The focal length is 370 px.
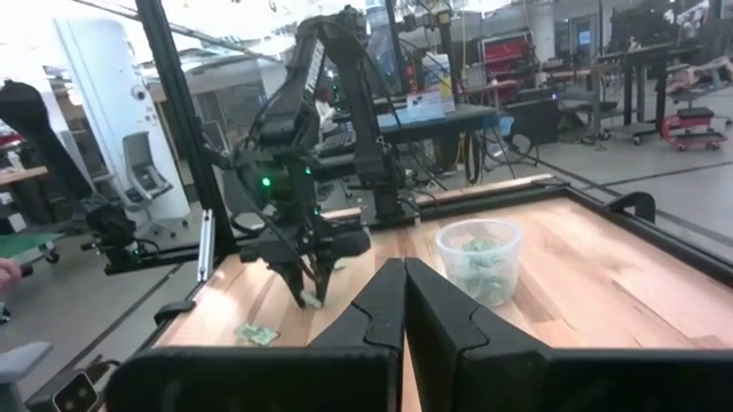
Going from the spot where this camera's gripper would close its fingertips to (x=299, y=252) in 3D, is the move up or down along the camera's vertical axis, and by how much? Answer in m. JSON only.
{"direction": "down", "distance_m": 0.040}

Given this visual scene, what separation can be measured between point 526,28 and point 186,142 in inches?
183.41

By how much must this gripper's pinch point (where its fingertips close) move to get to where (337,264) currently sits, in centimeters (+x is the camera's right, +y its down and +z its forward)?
(-6.4, 8.2, 55.1)

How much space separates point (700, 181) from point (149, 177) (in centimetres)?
467.6

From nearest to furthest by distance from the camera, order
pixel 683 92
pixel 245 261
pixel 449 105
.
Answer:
pixel 245 261 → pixel 449 105 → pixel 683 92

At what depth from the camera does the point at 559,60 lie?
435.2 centimetres

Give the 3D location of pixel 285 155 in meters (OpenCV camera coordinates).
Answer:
(-0.105, -0.068, 0.478)

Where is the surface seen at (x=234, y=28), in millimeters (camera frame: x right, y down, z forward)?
(-1509, -2040, 4177)

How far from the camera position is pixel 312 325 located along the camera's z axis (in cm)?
49.7

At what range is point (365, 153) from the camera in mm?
723

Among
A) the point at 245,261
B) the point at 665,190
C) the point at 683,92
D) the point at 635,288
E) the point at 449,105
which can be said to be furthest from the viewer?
the point at 683,92

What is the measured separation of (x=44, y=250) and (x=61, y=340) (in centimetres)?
190.9

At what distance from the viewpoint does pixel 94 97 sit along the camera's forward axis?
330.4 cm

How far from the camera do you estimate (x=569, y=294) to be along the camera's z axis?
17.98 inches

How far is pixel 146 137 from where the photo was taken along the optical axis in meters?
3.513

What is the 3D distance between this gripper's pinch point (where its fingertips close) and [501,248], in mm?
348

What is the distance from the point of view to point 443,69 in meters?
1.481

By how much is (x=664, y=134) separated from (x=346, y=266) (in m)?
4.313

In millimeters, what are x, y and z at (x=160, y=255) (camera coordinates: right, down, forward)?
(-462, 107, 826)

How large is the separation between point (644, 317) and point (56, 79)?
472.0 centimetres

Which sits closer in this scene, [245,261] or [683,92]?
[245,261]

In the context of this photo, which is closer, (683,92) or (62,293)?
(62,293)

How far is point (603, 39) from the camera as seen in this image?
4.125 m

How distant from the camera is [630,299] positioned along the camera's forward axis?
42.9cm

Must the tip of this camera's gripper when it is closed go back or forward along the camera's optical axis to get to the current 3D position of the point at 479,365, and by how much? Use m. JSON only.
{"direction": "back", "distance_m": 0.056}

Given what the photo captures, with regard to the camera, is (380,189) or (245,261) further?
(380,189)

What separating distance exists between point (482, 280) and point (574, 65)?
483.1 centimetres
